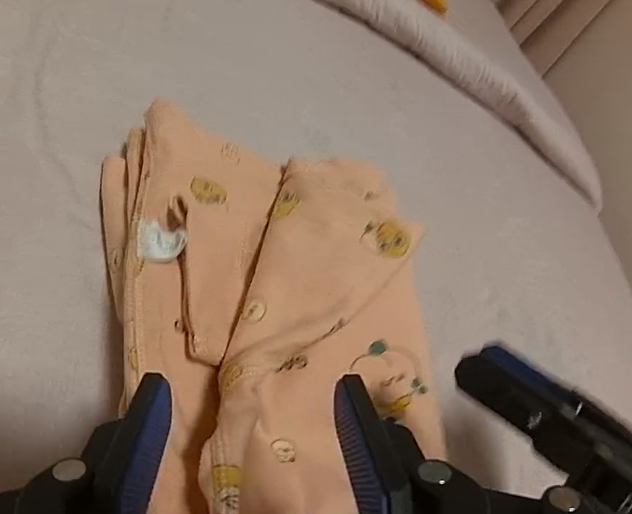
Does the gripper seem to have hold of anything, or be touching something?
It isn't clearly holding anything, though its fingers are over or against the folded fabric.
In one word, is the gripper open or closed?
Open
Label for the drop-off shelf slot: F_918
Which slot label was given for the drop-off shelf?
F_918
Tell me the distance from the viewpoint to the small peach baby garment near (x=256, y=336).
182 mm.
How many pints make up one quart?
two pints
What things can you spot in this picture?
folded peach garment, pale bedding, black and blue gripper parts
